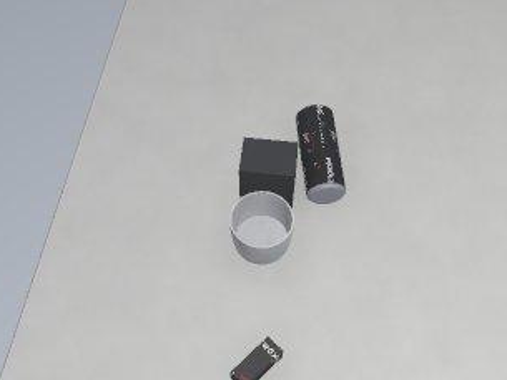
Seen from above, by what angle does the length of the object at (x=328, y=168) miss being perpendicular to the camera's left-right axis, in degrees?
roughly 5°

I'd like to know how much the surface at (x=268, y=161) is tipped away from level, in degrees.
roughly 0°

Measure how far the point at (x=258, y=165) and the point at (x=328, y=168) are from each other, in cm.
roughly 10.4 cm

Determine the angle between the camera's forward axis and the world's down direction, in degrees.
roughly 30°

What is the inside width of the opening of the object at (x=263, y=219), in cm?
roughly 7.7 cm

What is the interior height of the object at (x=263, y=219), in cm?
roughly 5.6 cm

